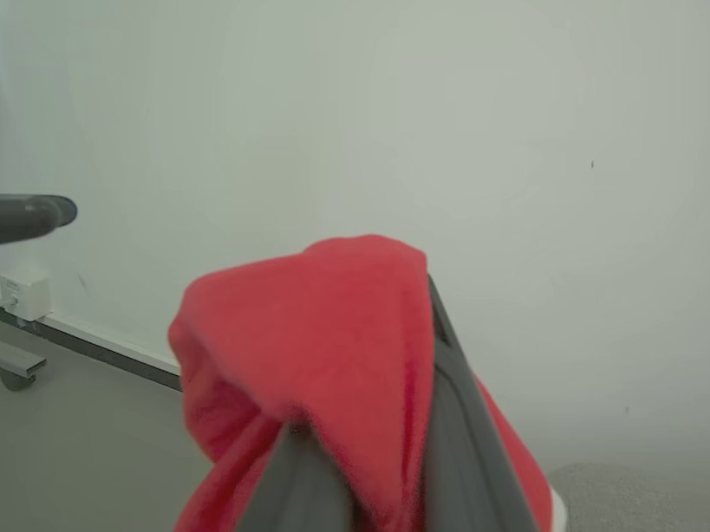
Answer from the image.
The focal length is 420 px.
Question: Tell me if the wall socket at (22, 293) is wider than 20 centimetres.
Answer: No

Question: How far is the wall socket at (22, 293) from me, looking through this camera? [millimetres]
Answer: About 861 millimetres

